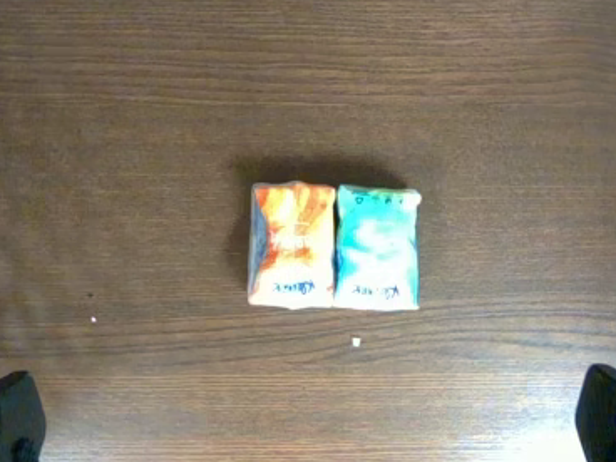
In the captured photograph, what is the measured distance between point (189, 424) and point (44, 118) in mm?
221

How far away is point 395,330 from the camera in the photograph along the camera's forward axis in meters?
0.365

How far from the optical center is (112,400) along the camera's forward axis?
1.196ft

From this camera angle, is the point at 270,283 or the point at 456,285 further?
the point at 456,285

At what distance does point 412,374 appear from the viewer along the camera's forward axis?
1.208 feet

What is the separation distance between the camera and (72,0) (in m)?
0.339

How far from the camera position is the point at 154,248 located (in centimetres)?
35.6

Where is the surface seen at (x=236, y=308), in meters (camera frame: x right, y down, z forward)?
(-0.047, 0.051, 0.361)

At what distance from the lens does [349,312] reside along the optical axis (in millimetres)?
363

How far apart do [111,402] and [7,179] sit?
160 millimetres

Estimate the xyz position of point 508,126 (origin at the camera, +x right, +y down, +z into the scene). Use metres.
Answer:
(0.132, -0.069, 0.354)

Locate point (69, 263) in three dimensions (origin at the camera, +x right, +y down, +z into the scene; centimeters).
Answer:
(-15.5, 2.1, 35.5)

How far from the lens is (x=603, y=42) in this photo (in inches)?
13.81

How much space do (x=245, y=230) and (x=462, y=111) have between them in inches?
6.40

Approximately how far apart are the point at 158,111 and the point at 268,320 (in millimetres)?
154

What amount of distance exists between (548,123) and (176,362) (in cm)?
29.3

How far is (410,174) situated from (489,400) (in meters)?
0.163

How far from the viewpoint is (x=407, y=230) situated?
1.072 ft

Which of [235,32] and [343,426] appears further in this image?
[343,426]

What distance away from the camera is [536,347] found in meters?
0.369
